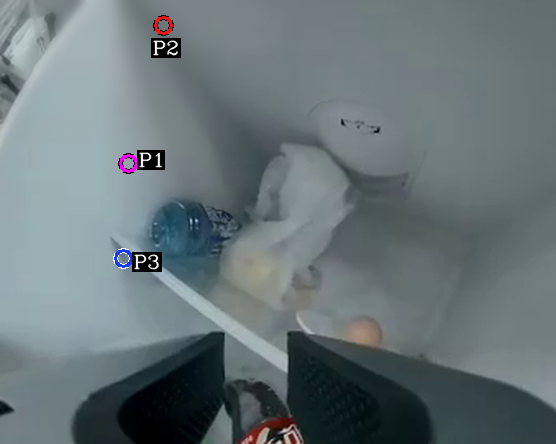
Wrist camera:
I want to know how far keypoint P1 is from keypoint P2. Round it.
15 centimeters
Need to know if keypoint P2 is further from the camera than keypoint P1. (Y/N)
N
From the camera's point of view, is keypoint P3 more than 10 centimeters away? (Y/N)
Y
